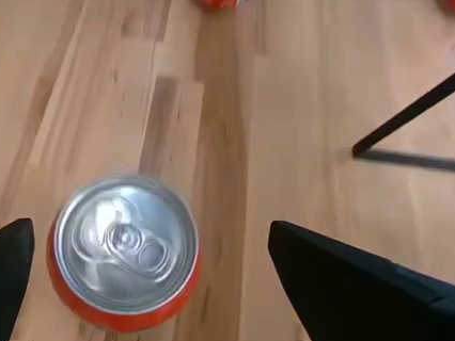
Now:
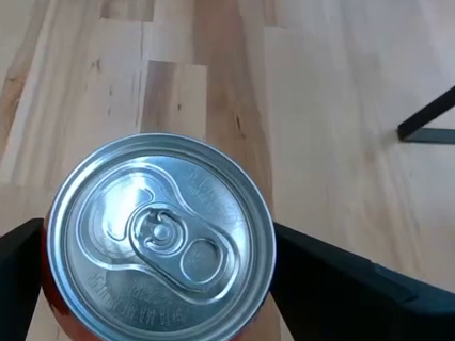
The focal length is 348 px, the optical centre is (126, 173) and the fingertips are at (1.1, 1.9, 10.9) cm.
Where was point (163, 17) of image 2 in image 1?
[172, 40]
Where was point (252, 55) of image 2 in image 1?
[242, 79]
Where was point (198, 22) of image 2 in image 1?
[200, 47]
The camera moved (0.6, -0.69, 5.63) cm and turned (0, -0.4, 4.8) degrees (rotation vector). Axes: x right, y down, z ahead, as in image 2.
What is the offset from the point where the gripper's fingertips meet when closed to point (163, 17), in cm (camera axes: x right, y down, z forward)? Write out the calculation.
In image 1: (172, 40)
Lens distortion: small
Corrected for the turn = (172, 40) rotated by (0, 0.4, -4.8) degrees = (163, 36)
Disparity in y = 36 − 17 = 19 px
Pixels from centre = 36 − 173 = -137 px
Depth = (focal length × move down − pixels from centre × move ahead) / disparity = (348 × (-0.69) − (-137) × 5.63) / 19 = (-240.12 − (-771.31)) / 19 = 531.19 / 19 = 28.0 cm
Right of the camera = (x − centre x) × depth / focal length = (163 − 126) × 28.0 / 348 = 3.0 cm
Down from the camera = (y − centre y) × depth / focal length = (17 − 173) × 28.0 / 348 = -12.6 cm
From the fingertips = (right, down, depth) − fingertips = (3.0, -12.6, 28.0) − (1.1, 1.9, 10.9) = (1.9, -14.5, 17.1) cm
Would the fingertips close on that exact spot? no
